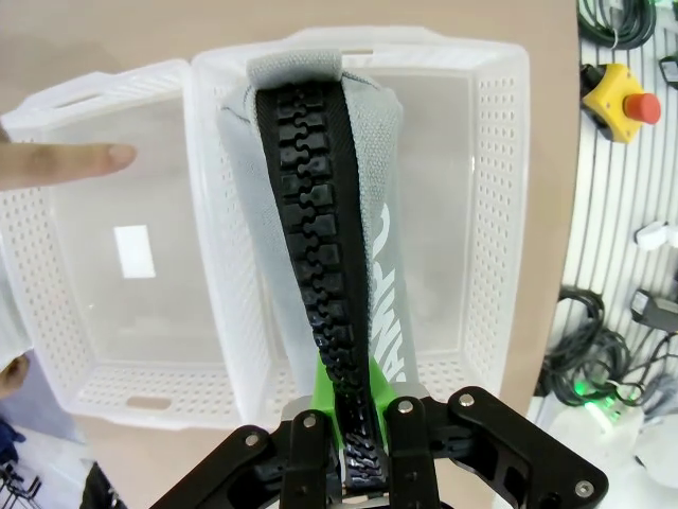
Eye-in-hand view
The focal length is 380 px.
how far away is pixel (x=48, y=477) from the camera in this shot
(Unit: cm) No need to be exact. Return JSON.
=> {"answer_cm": 141}
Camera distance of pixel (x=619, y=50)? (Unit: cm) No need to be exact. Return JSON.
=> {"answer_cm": 37}
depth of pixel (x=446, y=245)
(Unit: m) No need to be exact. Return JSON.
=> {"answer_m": 0.32}
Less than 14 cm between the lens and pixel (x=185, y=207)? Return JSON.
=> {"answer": false}
